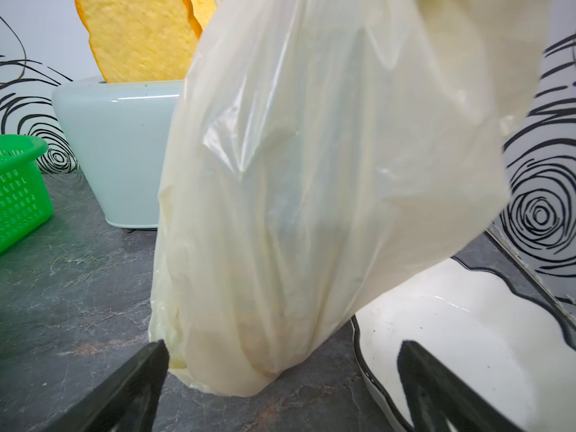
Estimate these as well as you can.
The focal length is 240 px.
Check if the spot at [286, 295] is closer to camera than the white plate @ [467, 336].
Yes.

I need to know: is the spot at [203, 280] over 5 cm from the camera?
Yes.

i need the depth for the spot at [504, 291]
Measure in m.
0.187

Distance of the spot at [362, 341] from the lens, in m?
0.188

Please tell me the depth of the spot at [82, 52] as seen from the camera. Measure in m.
0.406

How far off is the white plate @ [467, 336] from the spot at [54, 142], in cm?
72.3

